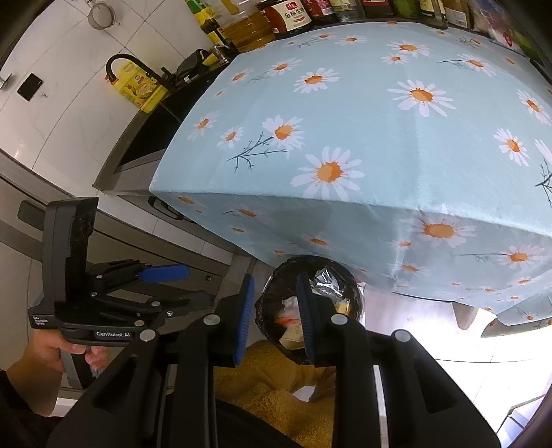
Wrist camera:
Compare the depth of the surface at (312, 90) and the surface at (224, 243); which is closer to the camera?
Answer:
surface at (312, 90)
Any idea how far the surface at (398, 284) is from the surface at (312, 90), in millimetres?
Answer:
363
The surface at (250, 143) — depth, in millimetres?
Answer:
213
hey which is further back, the surface at (311, 136) or the surface at (115, 318)
Answer:
surface at (311, 136)
What's the 3D distance the surface at (288, 211) to the surface at (311, 136), in millimetres?
Answer:
73
What is the depth value of the surface at (398, 284), in millimetres?
Answer:
349
what is distance of the surface at (288, 211) to the camera
I need it in millimetres.
Answer:
198
